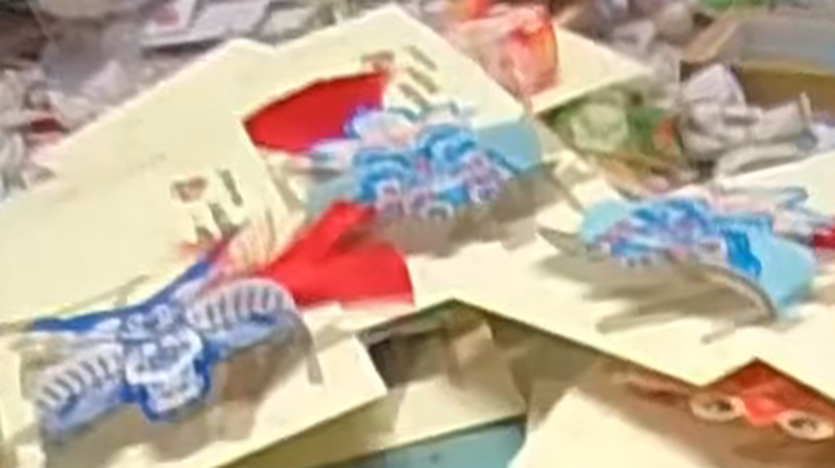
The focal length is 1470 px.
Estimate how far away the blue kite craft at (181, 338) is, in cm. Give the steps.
Endpoints: (33, 407), (290, 295)
Physical size ~ 13.6 cm
Size in pixels = sqrt((290 - 33)**2 + (407 - 295)**2) = 280 px
Distance from the camera = focal length * physical size / size in pixels = 1470 * 13.6 / 280 = 71.4 cm
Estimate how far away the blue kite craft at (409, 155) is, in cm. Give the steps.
Endpoints: (303, 170), (546, 156)
Physical size ~ 13.3 cm
Size in pixels = sqrt((546 - 303)**2 + (170 - 156)**2) = 243 px
Distance from the camera = focal length * physical size / size in pixels = 1470 * 13.3 / 243 = 80.5 cm
